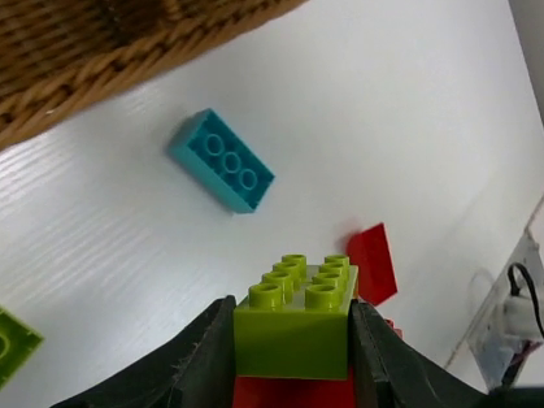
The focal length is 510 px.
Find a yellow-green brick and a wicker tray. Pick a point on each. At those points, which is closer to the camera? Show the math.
Yellow-green brick: pixel (290, 338), depth ≈ 13.5 cm
Wicker tray: pixel (24, 29), depth ≈ 25.0 cm
Depths: 13.5 < 25.0
Closer to the camera: yellow-green brick
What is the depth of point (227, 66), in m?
0.341
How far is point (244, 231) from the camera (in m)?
0.351
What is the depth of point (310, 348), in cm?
13.5
